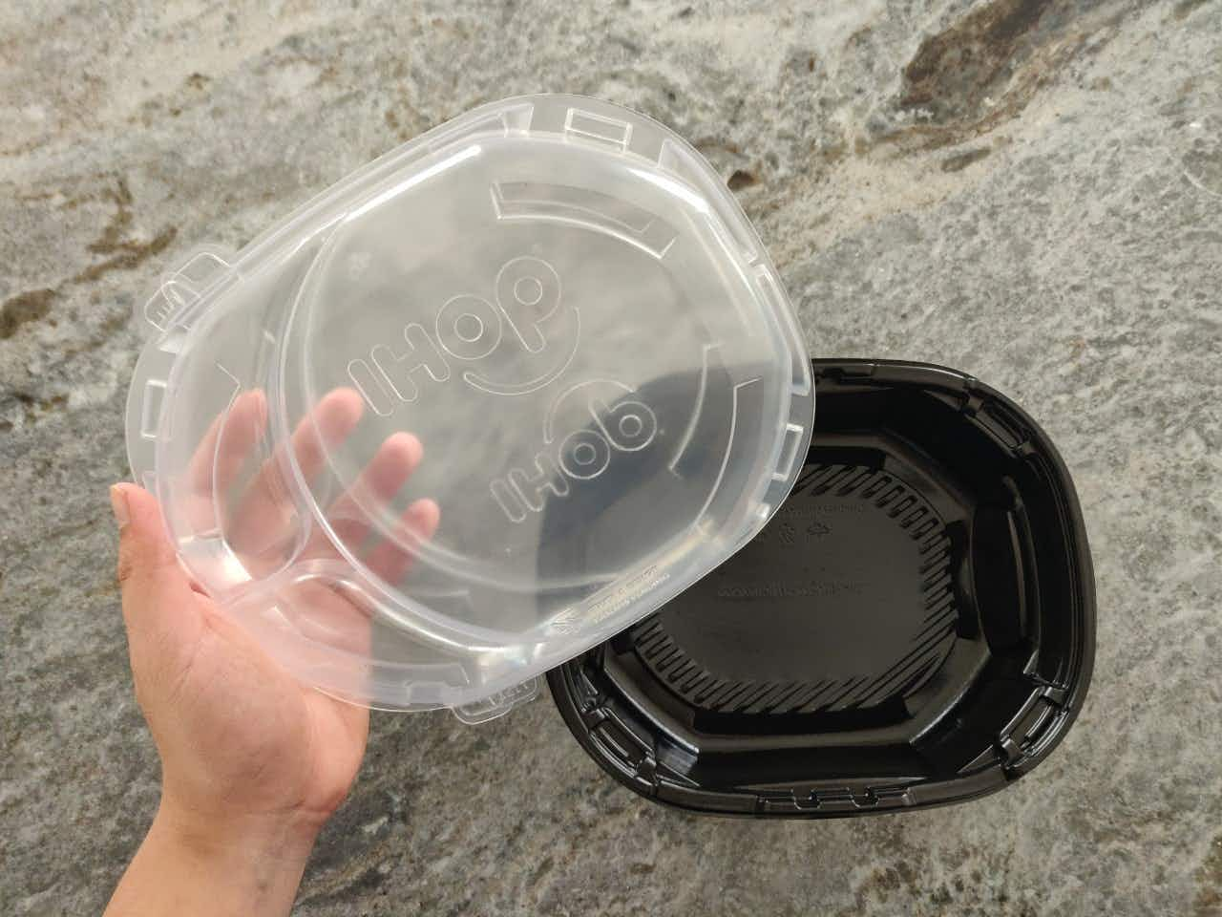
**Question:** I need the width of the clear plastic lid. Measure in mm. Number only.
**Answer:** 231

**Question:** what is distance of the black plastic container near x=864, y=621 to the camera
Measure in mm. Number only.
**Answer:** 492

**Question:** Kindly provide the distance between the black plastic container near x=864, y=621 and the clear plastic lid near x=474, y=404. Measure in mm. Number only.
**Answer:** 187

